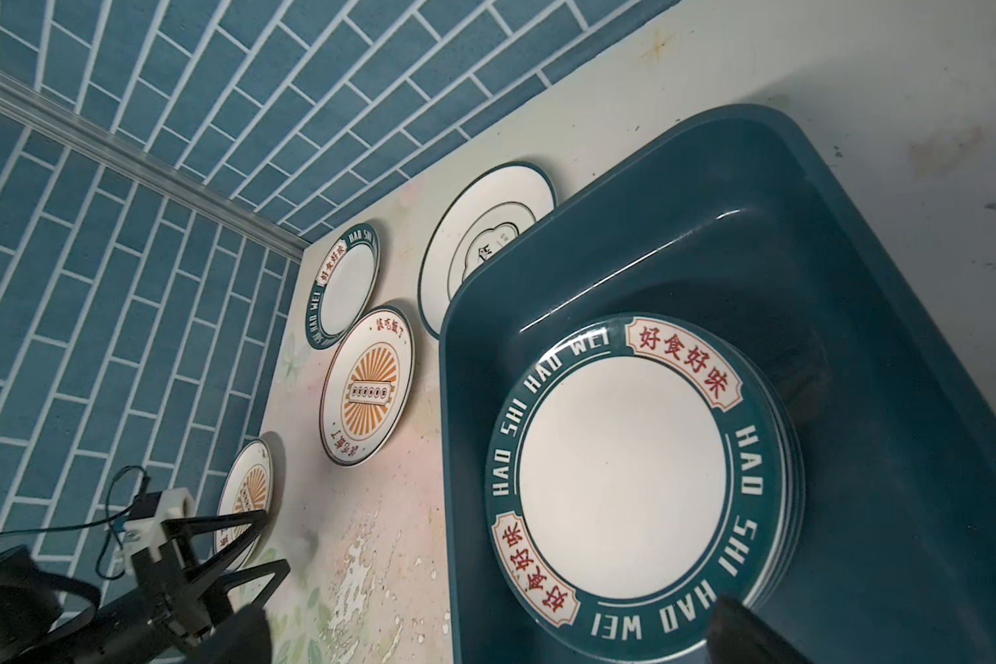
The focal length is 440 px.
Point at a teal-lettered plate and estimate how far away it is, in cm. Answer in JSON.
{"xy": [643, 488], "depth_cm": 23.9}
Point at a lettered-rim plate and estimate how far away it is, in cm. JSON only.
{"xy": [638, 631], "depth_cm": 21.7}
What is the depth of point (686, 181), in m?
0.278
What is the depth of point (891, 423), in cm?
21.2
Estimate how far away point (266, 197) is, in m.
0.755
